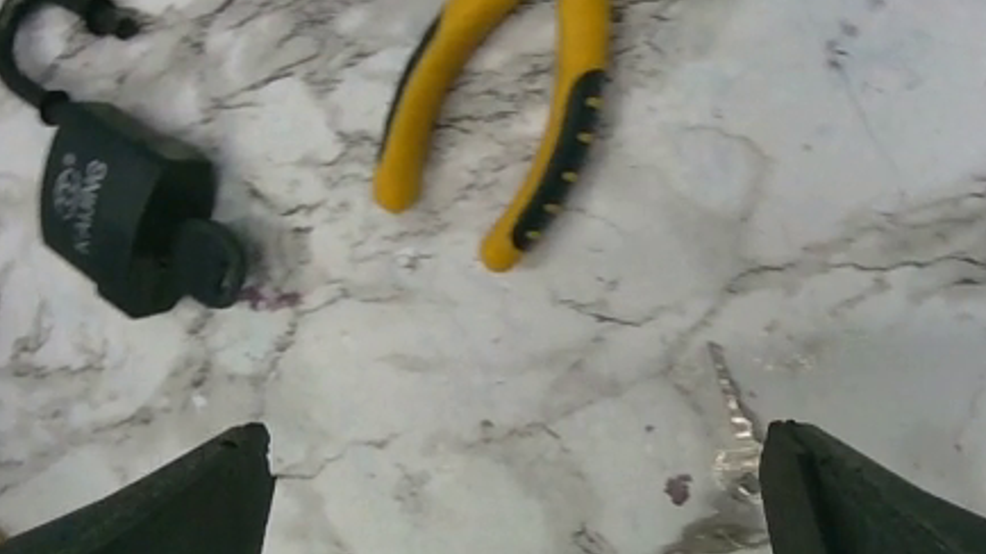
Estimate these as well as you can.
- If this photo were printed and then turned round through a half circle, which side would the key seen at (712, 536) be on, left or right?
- Left
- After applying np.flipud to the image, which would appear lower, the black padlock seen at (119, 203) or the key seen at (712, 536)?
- The black padlock
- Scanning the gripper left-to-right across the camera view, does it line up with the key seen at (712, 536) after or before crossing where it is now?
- After
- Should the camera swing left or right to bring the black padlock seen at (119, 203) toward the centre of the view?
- Left
